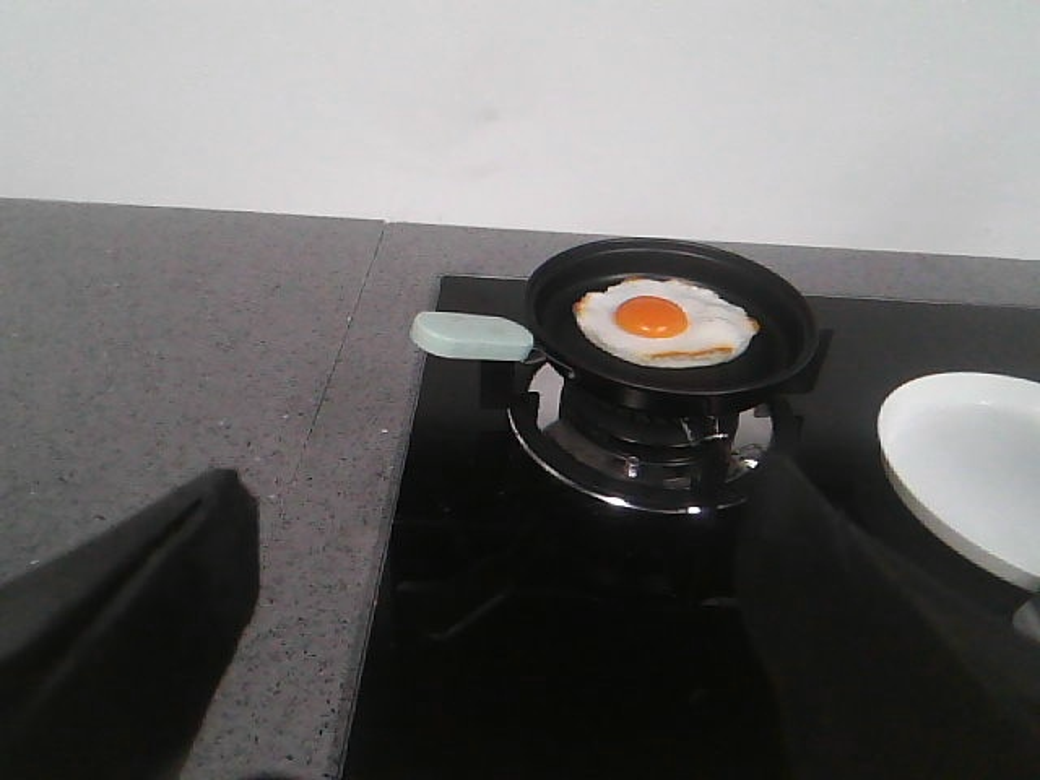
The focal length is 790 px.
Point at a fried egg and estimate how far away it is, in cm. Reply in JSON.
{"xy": [662, 324], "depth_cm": 45.6}
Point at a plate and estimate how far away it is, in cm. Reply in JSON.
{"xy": [959, 434], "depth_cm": 49.9}
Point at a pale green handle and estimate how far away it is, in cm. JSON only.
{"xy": [446, 333], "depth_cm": 36.7}
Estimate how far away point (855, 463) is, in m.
0.478
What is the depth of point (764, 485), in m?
0.107
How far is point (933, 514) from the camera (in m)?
0.414
